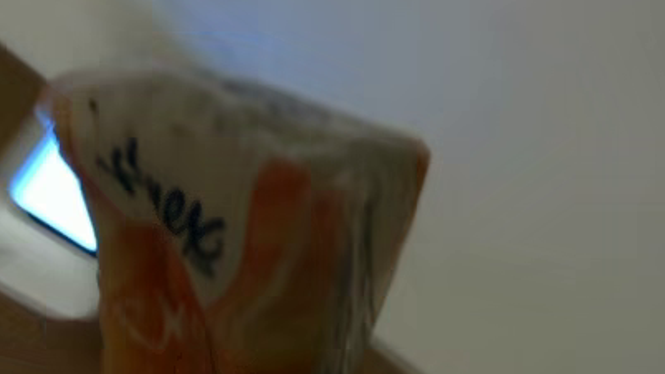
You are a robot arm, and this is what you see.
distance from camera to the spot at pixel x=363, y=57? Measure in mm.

317 millimetres.

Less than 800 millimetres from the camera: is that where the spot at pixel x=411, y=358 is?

Yes.

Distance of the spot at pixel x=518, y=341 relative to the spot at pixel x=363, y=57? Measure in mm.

It's about 296 millimetres.

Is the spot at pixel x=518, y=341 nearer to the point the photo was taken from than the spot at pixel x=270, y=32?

No.

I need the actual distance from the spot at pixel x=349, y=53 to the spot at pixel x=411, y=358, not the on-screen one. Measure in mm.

It comes to 345 millimetres.

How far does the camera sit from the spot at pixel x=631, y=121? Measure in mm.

Depth: 309 millimetres.

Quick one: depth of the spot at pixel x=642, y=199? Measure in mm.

Approximately 342 millimetres.

